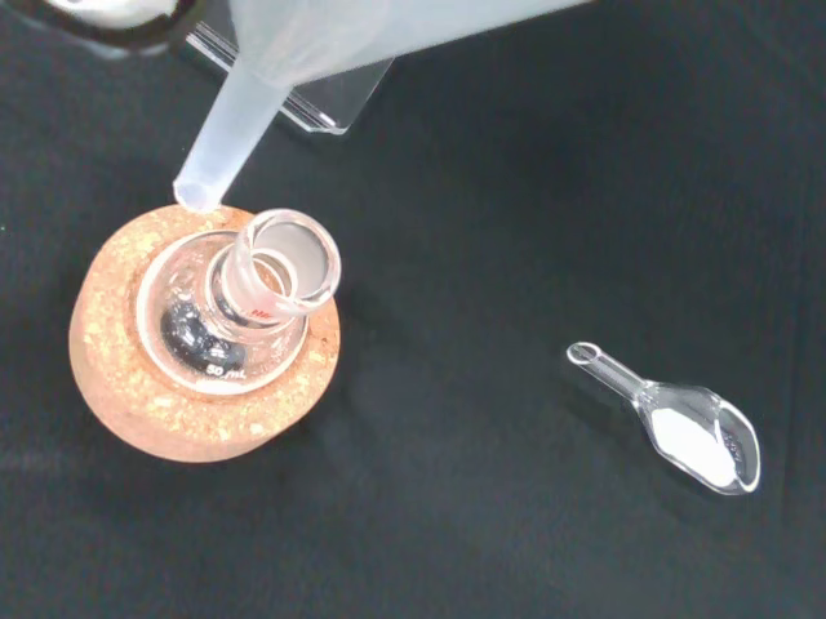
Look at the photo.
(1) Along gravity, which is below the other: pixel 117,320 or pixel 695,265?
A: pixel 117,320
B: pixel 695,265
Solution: B
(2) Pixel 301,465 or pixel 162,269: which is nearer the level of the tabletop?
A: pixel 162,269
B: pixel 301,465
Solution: B
